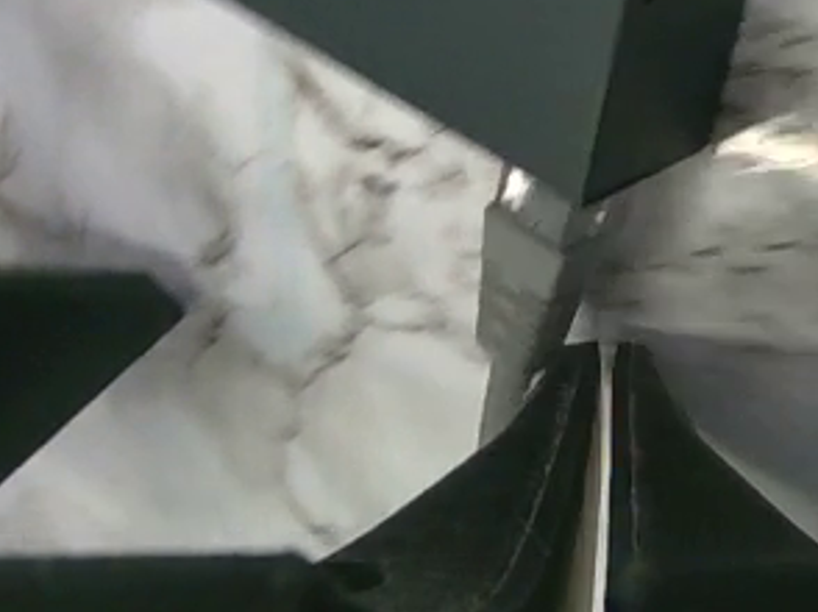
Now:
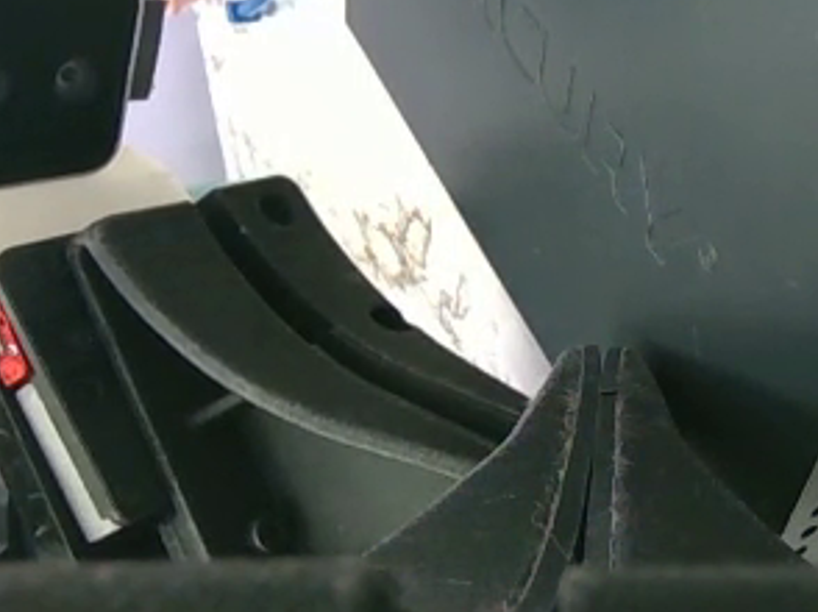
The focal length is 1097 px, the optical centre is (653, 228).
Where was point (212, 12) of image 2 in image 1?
out of view
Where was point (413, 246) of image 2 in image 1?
out of view
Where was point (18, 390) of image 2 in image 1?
out of view
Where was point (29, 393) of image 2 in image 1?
out of view
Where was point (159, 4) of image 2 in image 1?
out of view
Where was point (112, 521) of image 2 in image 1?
out of view
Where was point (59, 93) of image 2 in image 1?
out of view
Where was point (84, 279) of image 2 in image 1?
out of view
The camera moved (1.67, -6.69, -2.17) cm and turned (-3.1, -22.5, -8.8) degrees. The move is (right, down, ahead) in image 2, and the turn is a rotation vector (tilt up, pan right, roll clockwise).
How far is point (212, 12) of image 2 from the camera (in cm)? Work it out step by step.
Same point in image 1: out of view, so can't triangulate
Depth by eye: about 57.0 cm
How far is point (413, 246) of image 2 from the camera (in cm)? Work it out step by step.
Same point in image 1: out of view, so can't triangulate
Depth by eye: about 33.0 cm
